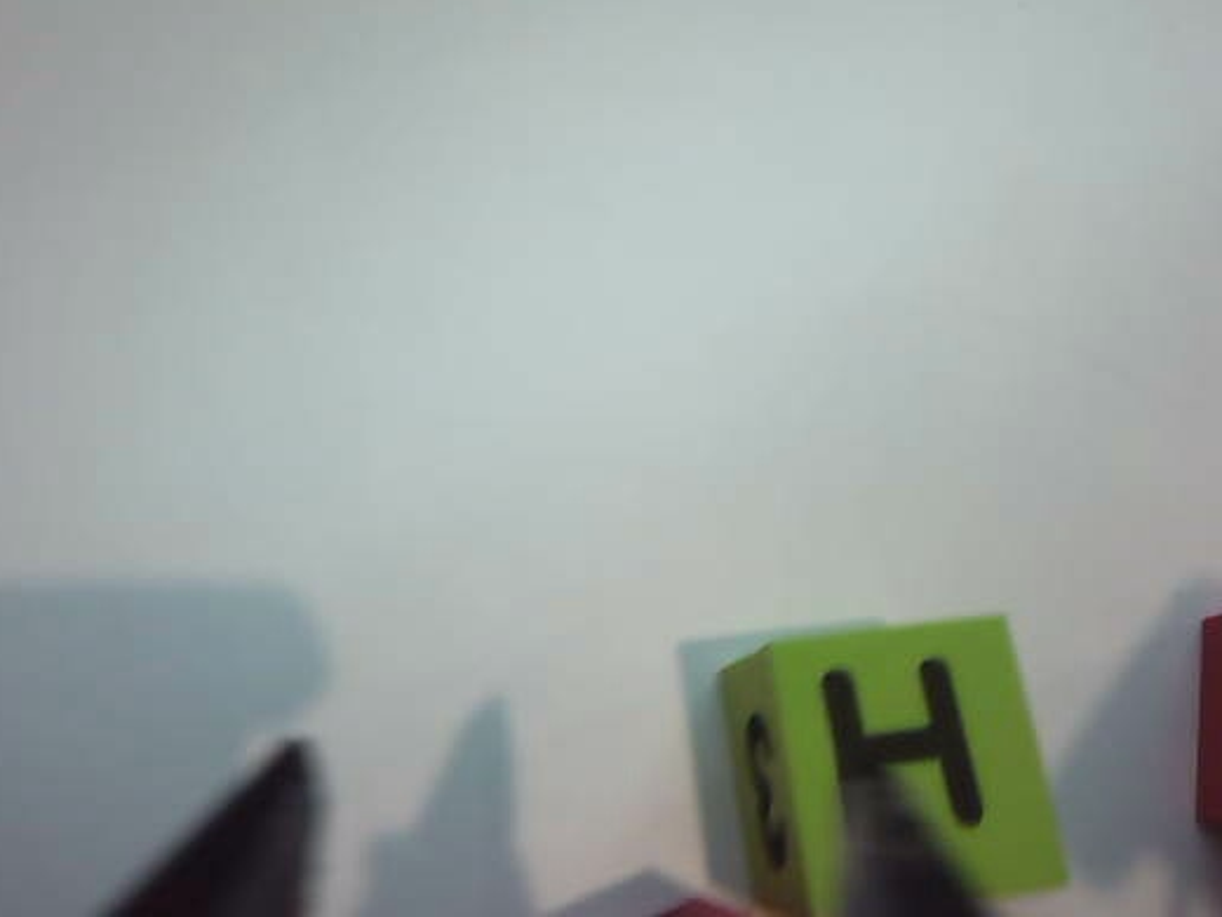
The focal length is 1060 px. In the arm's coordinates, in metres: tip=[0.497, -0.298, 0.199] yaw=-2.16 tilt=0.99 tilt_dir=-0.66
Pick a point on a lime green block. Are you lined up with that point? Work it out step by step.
Lime green block: at (934, 694)
Spot straight below the gripper: (552, 860)
Gap right in the picture ≈ 0.069 m
Gap up in the picture ≈ 0.028 m
Picture right, in the arm's axes = (cos(yaw), sin(yaw)) = (cos(-2.16), sin(-2.16)) = (-0.556, -0.831)
Picture up, in the arm's axes = (-sin(yaw), cos(yaw)) = (0.831, -0.556)
Move = gap right · picture right + gap up · picture up = 0.069 · (-0.556, -0.831) + 0.028 · (0.831, -0.556) = (-0.015, -0.073) m
Target = tip + move = (0.497, -0.298) + (-0.015, -0.073) = (0.482, -0.371) m
Distance to move = √((-0.015)² + (-0.073)²) = 0.075 m
Lined up (within 0.02 m)? 0.075 ≥ 0.02, so no
